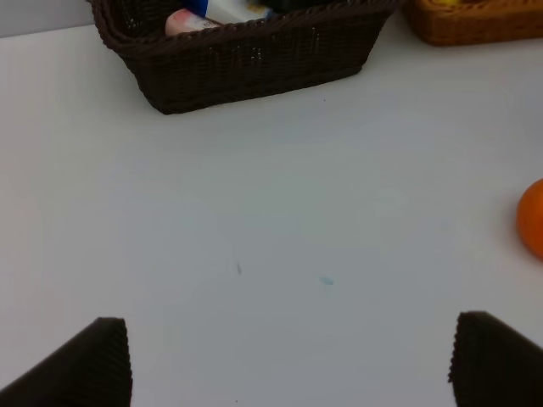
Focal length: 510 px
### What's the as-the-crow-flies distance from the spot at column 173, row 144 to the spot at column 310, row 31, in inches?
6.8 in

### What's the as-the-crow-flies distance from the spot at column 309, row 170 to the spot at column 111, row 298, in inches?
8.3 in

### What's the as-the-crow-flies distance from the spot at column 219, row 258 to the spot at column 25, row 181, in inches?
7.9 in

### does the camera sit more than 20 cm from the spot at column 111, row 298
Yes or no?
yes

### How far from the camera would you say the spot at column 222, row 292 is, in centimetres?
41.5 cm

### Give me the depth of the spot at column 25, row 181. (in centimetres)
48.0 cm

